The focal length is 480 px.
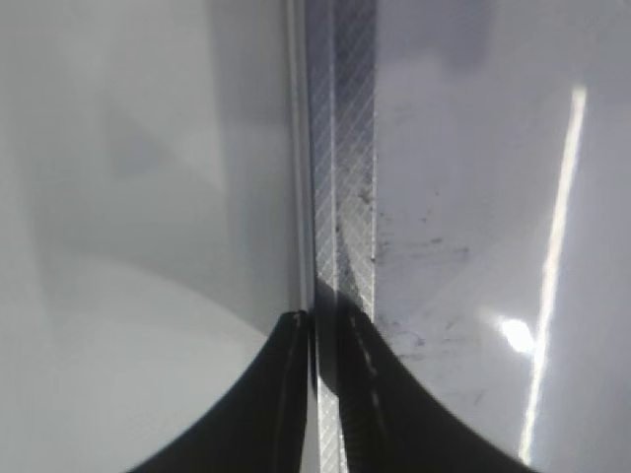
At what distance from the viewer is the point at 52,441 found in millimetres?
112

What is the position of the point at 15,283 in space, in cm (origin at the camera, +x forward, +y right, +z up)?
(9.8, -6.0, -1.3)

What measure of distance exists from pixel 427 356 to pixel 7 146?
0.346 ft

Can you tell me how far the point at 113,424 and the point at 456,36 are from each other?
0.12 m

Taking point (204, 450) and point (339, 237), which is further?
point (339, 237)

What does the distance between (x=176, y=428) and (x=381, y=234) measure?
69mm

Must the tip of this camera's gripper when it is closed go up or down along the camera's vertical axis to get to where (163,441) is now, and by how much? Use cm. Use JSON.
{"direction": "down", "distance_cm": 2.3}

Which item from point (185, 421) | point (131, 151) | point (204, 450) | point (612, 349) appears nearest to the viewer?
point (204, 450)

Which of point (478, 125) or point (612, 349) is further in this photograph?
point (612, 349)

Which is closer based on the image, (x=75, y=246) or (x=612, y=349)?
(x=75, y=246)

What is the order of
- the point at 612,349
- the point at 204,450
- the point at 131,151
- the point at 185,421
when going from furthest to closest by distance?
1. the point at 612,349
2. the point at 185,421
3. the point at 131,151
4. the point at 204,450

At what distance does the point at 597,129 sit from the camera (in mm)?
119

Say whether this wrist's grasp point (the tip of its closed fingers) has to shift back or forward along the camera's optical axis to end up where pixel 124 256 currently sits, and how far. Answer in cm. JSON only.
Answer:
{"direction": "back", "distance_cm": 1.8}

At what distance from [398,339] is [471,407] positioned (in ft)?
0.12

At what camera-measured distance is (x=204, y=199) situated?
103 mm

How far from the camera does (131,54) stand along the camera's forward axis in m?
0.09

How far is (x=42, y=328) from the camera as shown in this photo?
0.336 feet

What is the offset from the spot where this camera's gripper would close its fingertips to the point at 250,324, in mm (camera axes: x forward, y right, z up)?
(-5, -18, 7)

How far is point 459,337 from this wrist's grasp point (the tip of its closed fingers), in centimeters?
3.6

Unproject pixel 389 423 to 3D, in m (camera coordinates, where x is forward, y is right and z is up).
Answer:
(0.073, 0.011, -0.030)

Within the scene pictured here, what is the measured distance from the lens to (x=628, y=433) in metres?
0.17

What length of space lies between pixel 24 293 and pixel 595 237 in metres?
0.14

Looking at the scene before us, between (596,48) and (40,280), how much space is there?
13.1 centimetres

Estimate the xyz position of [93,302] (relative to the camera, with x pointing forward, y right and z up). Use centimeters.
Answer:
(10.3, -4.7, -1.7)

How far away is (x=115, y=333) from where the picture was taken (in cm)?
10.7

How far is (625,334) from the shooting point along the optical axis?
0.15 metres

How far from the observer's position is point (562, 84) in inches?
4.41
